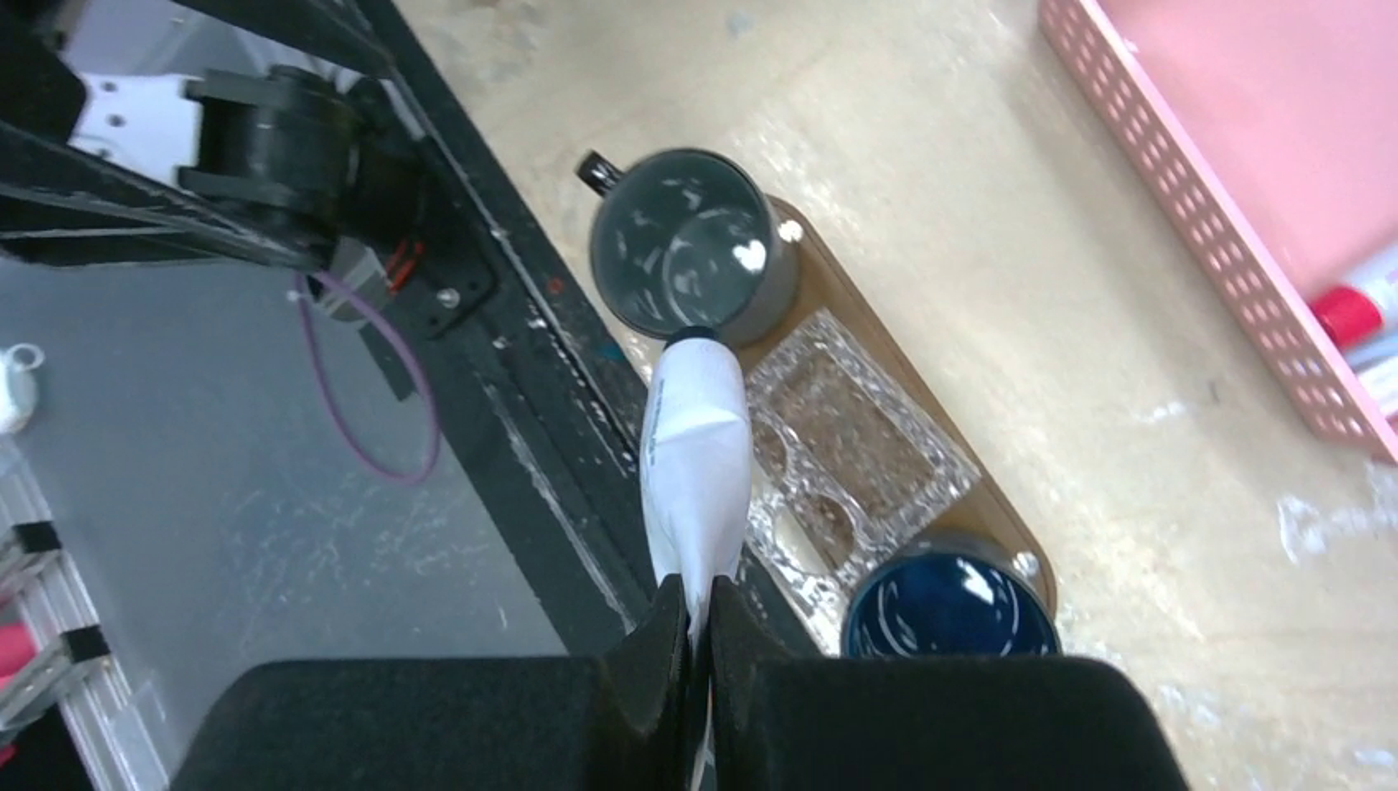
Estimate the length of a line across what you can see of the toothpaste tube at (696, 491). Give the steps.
Physical size ≈ 2.6 cm
Opposite edges: (642, 491), (749, 491)
Apparent size = 749 − 642 = 107 px
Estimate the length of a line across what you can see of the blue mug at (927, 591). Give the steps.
Physical size ≈ 7.3 cm
Opposite edges: (852, 593), (1035, 589)
Apparent size = √((1035 − 852)² + (593 − 589)²) = 183 px
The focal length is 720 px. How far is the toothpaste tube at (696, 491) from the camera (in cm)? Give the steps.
Distance = focal length × physical size / apparent size = 720 × 2.6 / 107 = 17.5 cm
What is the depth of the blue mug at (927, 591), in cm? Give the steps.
Distance = focal length × physical size / apparent size = 720 × 7.3 / 183 = 28.7 cm
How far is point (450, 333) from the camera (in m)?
0.503
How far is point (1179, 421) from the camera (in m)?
0.368
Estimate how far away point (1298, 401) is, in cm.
34.2
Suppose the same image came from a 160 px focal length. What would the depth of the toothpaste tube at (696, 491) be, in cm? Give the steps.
Distance = focal length × physical size / apparent size = 160 × 2.6 / 107 = 3.9 cm
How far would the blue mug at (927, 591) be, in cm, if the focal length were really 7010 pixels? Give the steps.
Distance = focal length × physical size / apparent size = 7010 × 7.3 / 183 = 279.6 cm
